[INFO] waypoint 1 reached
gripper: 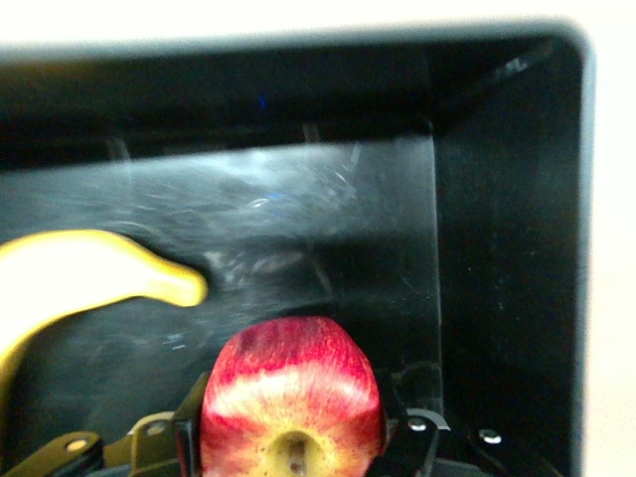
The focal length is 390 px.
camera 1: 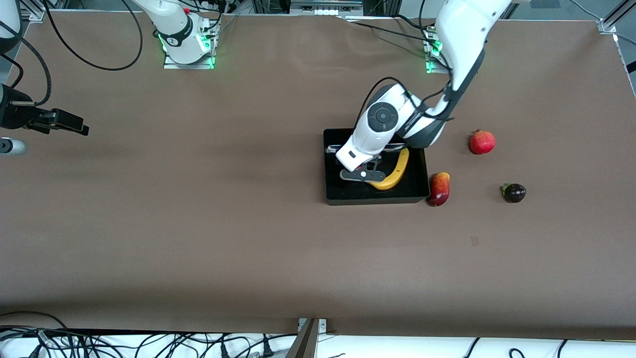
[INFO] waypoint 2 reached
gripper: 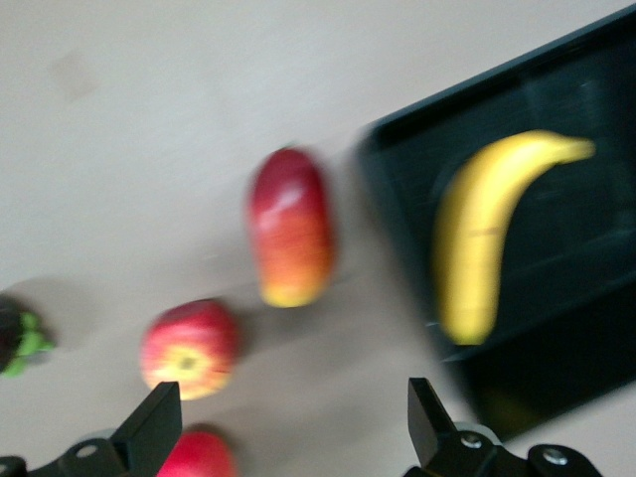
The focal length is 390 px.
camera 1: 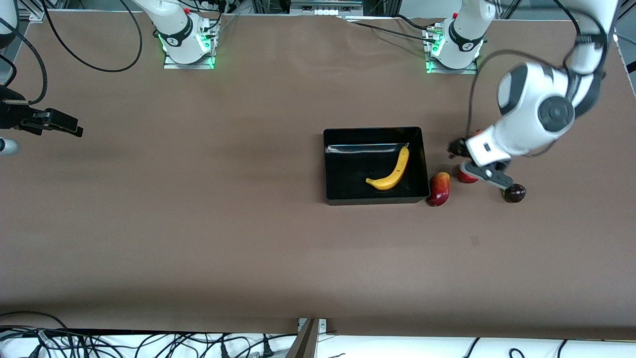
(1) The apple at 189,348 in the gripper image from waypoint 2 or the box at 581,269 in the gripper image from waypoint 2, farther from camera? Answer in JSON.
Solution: {"answer": "box"}
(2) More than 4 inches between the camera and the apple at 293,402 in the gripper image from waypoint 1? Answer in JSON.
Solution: {"answer": true}
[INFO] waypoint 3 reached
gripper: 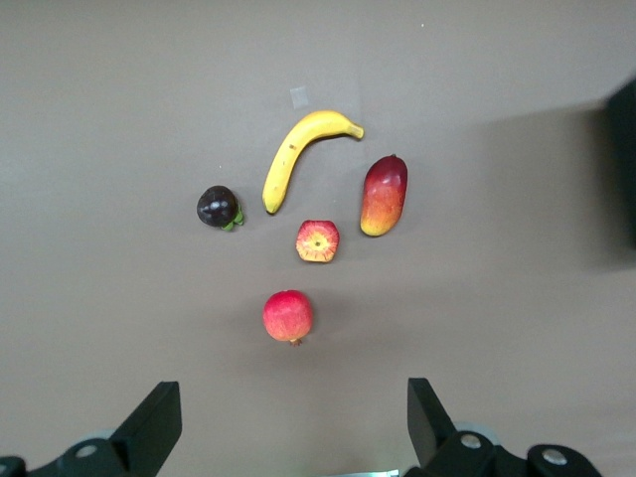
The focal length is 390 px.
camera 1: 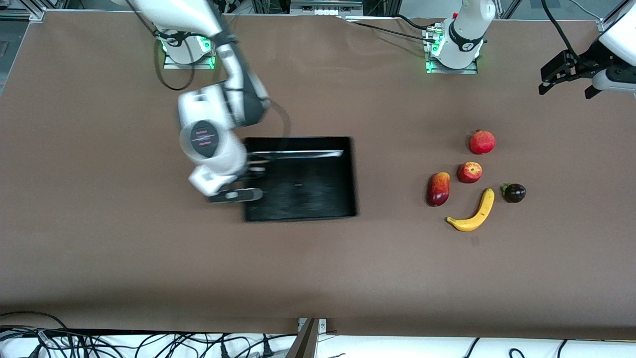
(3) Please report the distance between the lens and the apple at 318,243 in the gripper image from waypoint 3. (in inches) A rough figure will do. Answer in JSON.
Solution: {"answer_in": 22}
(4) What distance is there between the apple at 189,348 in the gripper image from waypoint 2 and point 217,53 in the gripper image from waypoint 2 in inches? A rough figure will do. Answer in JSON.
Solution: {"answer_in": 9}
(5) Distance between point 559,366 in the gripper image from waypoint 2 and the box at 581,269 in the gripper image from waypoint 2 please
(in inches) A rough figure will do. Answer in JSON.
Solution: {"answer_in": 4}
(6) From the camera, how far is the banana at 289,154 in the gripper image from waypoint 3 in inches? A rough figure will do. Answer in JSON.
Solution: {"answer_in": 22}
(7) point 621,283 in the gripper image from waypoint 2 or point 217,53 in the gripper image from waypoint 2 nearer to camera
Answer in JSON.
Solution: {"answer": "point 217,53 in the gripper image from waypoint 2"}
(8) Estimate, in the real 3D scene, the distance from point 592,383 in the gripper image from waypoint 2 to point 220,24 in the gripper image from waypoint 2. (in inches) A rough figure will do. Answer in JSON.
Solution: {"answer_in": 15}
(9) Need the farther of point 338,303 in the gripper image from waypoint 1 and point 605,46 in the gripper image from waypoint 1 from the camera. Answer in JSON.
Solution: {"answer": "point 338,303 in the gripper image from waypoint 1"}
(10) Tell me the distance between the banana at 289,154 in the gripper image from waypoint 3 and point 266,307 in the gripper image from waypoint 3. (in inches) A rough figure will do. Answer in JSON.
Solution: {"answer_in": 9}
